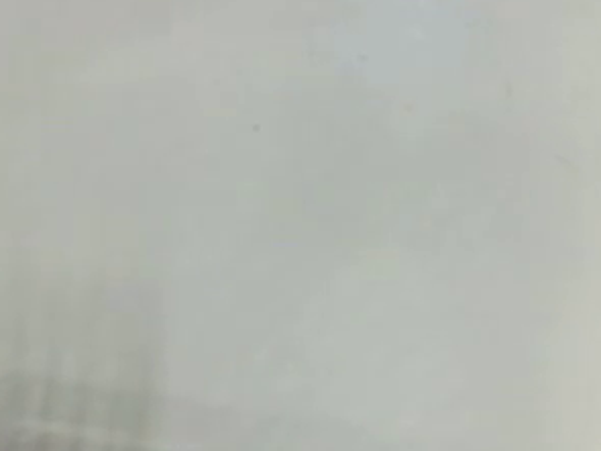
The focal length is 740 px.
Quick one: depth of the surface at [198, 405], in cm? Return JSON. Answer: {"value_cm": 28.6}
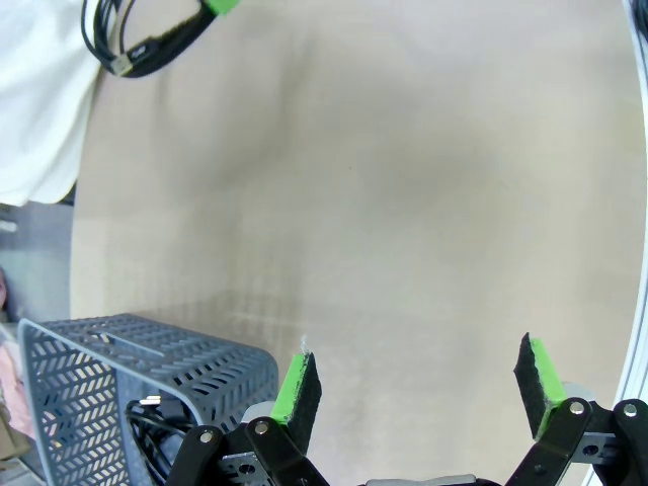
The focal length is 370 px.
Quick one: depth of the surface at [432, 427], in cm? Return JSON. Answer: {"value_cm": 27.0}
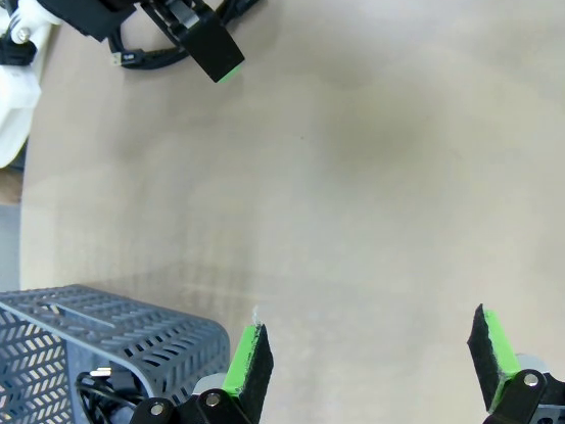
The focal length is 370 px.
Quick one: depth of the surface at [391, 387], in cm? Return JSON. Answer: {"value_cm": 26.7}
